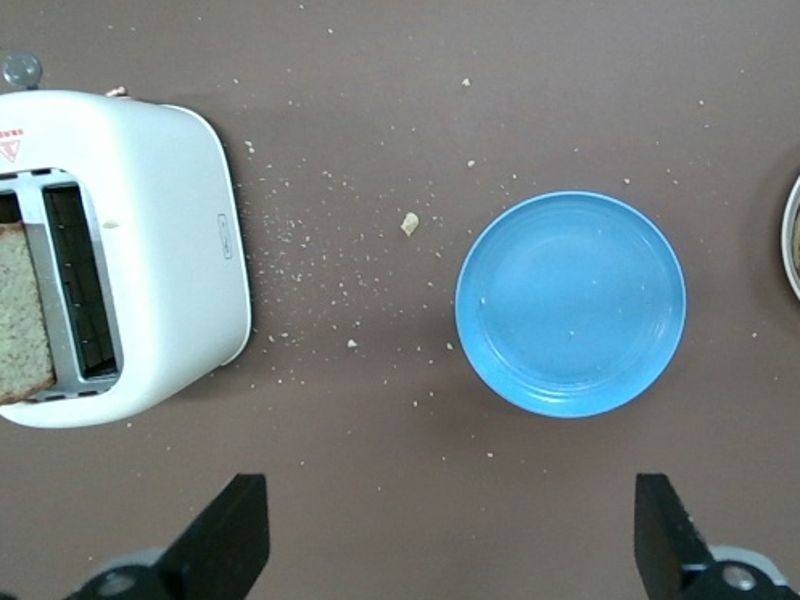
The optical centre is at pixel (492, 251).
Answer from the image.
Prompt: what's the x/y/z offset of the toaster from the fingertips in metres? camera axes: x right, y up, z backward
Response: [-0.227, 0.103, -0.227]

